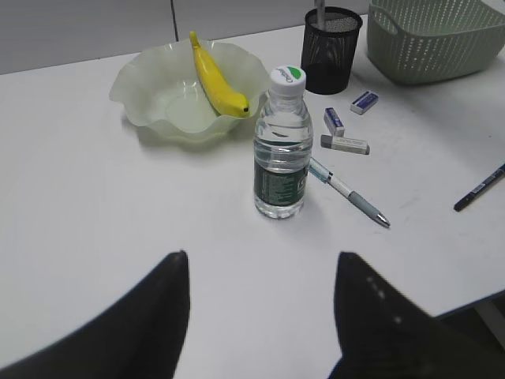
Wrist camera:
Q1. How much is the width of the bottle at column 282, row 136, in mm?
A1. 55

